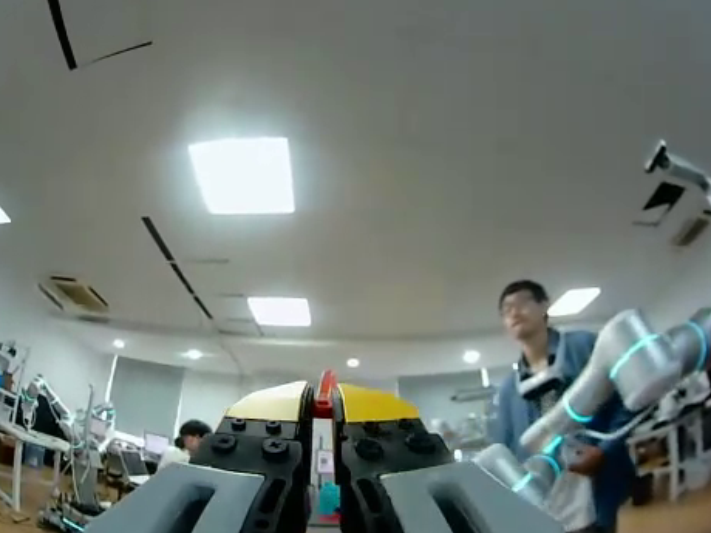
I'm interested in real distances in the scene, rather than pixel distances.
Measure the straight-line distance from the spot at (187, 399) to the spot at (104, 322). Tell me briefly.
My estimate is 1.96 m.
Measure the straight-line distance from the spot at (391, 56) to the spot at (297, 39). Tell me briefly.
My estimate is 0.44 m.
Measure the straight-line distance from the spot at (393, 283) to the spot at (227, 370). Tell me briefly.
My estimate is 3.40 m.
Compare the depth of the spot at (187, 399) and the spot at (393, 283). Which is farther? Tell me briefly.
It's the spot at (187, 399).
Does the spot at (104, 322) lie farther from the camera than the spot at (391, 56)?
yes
What's the distance from my viewpoint to the spot at (227, 370)? Tell me briefly.
Maybe 4.85 m.
Distance of the spot at (297, 39) from the lens? Tell me briefly.
About 1.18 m.
